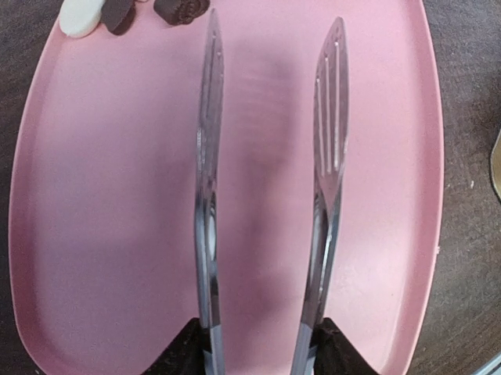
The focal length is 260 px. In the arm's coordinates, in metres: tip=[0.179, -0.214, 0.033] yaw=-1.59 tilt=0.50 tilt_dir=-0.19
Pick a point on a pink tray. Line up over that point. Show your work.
Pink tray: at (103, 197)
Going straight down, the gripper lands at: (255, 311)
Error right in the image ~ -0.073 m
Error up in the image ~ 0.053 m
Image right, in the arm's axes = (cos(yaw), sin(yaw)) = (cos(-1.59), sin(-1.59)) = (-0.019, -1.000)
Image up, in the arm's axes = (-sin(yaw), cos(yaw)) = (1.000, -0.019)
Move = error right * image right + error up * image up = -0.073 * (-0.019, -1.000) + 0.053 * (1.000, -0.019) = (0.054, 0.072) m
Target = tip + move = (0.179, -0.214) + (0.054, 0.072) = (0.233, -0.142) m
Length of the move = sqrt(0.054**2 + 0.072**2) = 0.090 m
Already lined up (within 0.02 m)? 0.090 >= 0.02, so no
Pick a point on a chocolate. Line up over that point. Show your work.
Chocolate: at (178, 12)
Going straight down, the gripper lands at: (255, 311)
Error right in the image ~ -0.040 m
Error up in the image ~ 0.141 m
Image right, in the arm's axes = (cos(yaw), sin(yaw)) = (cos(-1.59), sin(-1.59)) = (-0.019, -1.000)
Image up, in the arm's axes = (-sin(yaw), cos(yaw)) = (1.000, -0.019)
Move = error right * image right + error up * image up = -0.040 * (-0.019, -1.000) + 0.141 * (1.000, -0.019) = (0.142, 0.037) m
Target = tip + move = (0.179, -0.214) + (0.142, 0.037) = (0.321, -0.177) m
Length of the move = sqrt(0.142**2 + 0.037**2) = 0.147 m
Already lined up (within 0.02 m)? 0.147 >= 0.02, so no
